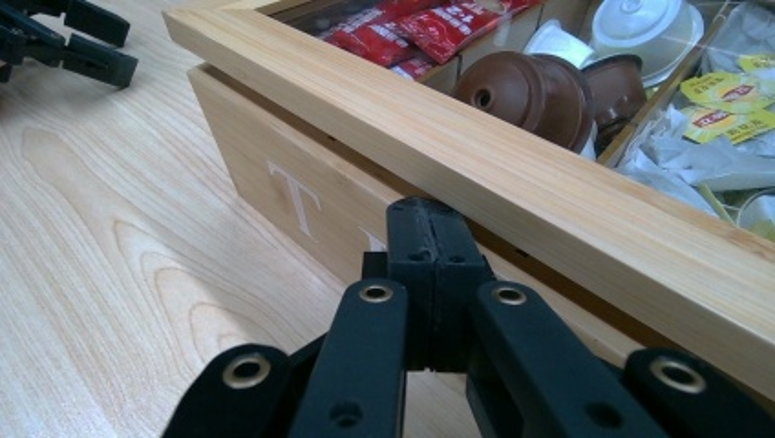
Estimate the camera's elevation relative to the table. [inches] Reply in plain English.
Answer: The camera is 6.2 in above the table.
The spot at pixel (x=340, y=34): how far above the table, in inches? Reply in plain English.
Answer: The spot at pixel (x=340, y=34) is 3.1 in above the table.
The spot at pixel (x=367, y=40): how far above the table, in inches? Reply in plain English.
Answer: The spot at pixel (x=367, y=40) is 3.1 in above the table.
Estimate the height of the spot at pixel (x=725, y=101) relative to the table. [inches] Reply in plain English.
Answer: The spot at pixel (x=725, y=101) is 2.3 in above the table.
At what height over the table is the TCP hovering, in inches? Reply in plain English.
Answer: To bring its tips level with the table, the hand must descend 2.6 in.
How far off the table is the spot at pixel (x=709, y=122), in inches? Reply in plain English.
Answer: Measured up from the table, the spot at pixel (x=709, y=122) is at 2.2 in.
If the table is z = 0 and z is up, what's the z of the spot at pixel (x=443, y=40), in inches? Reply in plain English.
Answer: Measured up from the table, the spot at pixel (x=443, y=40) is at 3.2 in.
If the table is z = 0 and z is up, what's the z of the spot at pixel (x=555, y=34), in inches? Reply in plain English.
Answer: Measured up from the table, the spot at pixel (x=555, y=34) is at 2.3 in.
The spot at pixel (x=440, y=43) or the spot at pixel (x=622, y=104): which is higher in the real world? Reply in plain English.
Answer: The one that's higher is the spot at pixel (x=440, y=43).
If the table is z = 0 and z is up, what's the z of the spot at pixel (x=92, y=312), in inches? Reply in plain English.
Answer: The spot at pixel (x=92, y=312) is 0.0 in above the table.
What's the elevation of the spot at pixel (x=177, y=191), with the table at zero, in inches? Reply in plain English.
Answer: The spot at pixel (x=177, y=191) is 0.0 in above the table.
